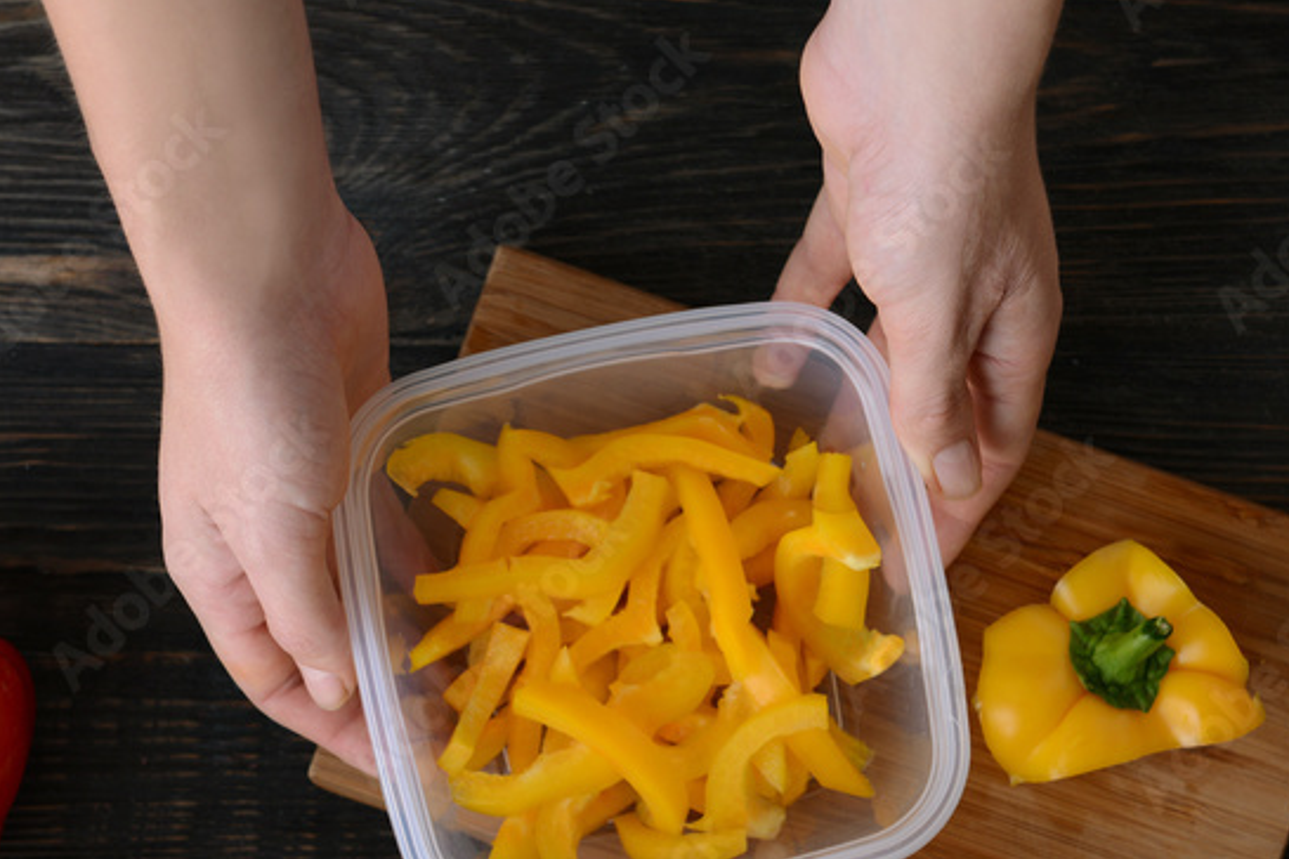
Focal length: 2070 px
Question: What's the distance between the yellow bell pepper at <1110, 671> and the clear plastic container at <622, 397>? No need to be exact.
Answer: 14 cm

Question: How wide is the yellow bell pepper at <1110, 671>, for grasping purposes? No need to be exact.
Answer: 7 cm

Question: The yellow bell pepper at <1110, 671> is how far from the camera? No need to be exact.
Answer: 51 cm

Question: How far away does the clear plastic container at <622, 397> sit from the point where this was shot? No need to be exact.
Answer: 51 cm

